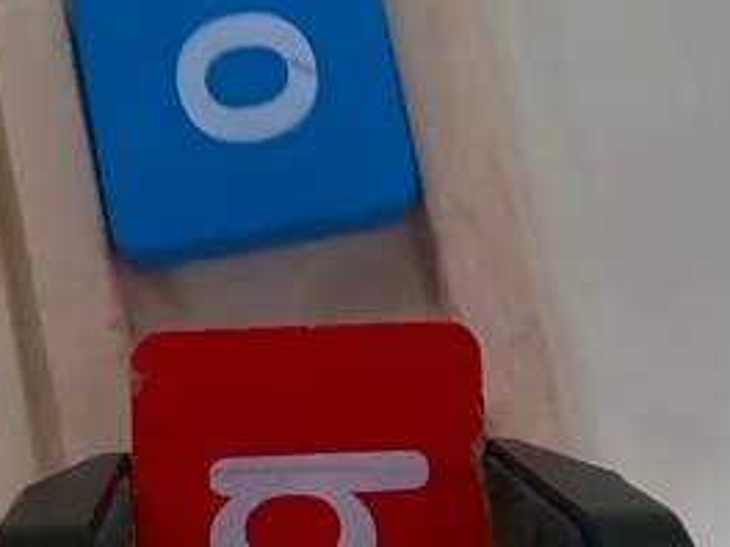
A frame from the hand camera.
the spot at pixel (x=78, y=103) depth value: 11.6 centimeters
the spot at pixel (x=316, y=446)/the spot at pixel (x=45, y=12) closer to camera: the spot at pixel (x=316, y=446)
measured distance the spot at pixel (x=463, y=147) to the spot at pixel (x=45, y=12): 4.7 centimeters
